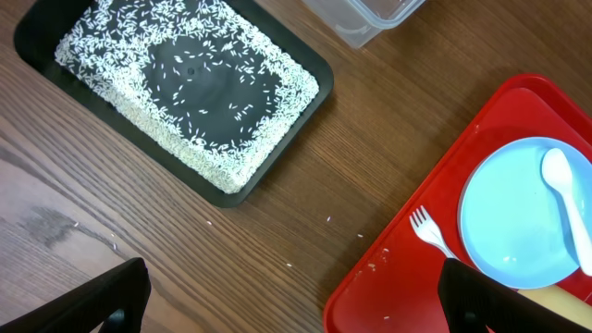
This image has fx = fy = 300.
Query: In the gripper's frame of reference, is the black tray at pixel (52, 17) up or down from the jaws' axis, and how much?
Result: Up by 7.6 cm
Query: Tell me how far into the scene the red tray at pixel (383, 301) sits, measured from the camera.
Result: Approx. 36.9 cm
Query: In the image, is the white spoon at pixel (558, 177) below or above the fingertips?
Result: Above
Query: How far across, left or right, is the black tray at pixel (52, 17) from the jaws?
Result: Left by 24.5 cm
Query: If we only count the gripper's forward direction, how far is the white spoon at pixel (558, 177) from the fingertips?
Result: Approx. 25.1 cm
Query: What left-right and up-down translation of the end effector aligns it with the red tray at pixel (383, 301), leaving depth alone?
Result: Right by 10.8 cm; down by 23.9 cm
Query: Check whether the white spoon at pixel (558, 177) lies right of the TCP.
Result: Yes
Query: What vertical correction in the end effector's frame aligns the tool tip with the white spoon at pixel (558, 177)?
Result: Down by 9.8 cm
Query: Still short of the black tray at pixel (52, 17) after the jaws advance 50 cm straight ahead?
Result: No
